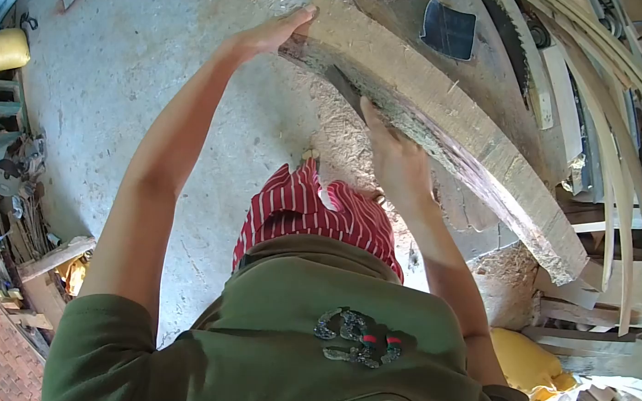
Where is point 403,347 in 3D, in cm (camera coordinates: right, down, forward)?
(6.4, 10.9, 18.6)

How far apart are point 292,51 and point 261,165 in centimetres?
93.8

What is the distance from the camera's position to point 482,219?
464mm

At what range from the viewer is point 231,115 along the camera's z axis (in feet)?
4.00

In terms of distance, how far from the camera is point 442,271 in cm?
34.2

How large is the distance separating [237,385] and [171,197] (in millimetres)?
209

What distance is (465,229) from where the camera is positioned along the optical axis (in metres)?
0.49

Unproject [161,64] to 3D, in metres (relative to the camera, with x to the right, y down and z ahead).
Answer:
(-0.795, -0.695, 1.146)

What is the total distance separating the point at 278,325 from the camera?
178 millimetres

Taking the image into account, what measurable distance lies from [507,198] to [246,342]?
1.521 feet

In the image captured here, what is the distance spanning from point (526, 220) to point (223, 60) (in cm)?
55.9

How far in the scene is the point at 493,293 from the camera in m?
1.44

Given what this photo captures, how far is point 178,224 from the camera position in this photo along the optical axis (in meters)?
1.36

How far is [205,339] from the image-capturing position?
0.15 meters

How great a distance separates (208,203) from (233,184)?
0.529 feet

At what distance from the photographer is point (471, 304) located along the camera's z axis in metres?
0.33

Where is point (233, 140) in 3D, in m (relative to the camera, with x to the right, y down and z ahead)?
(-0.404, -0.281, 1.254)

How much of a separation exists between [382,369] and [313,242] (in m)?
0.23
